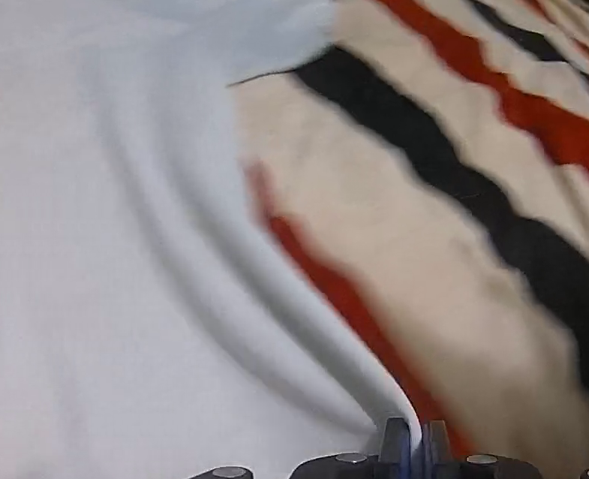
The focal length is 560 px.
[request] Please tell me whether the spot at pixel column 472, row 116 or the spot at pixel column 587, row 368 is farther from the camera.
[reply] The spot at pixel column 472, row 116.
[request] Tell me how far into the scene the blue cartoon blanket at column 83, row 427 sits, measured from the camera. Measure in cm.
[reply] Not in view.
